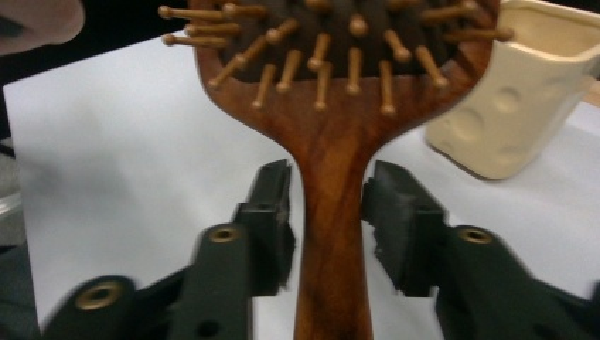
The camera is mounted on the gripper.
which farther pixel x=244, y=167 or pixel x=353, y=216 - pixel x=244, y=167
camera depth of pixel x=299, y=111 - 80mm
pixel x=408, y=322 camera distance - 186mm
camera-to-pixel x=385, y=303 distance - 194mm
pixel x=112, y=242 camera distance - 235mm
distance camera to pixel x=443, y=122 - 254mm
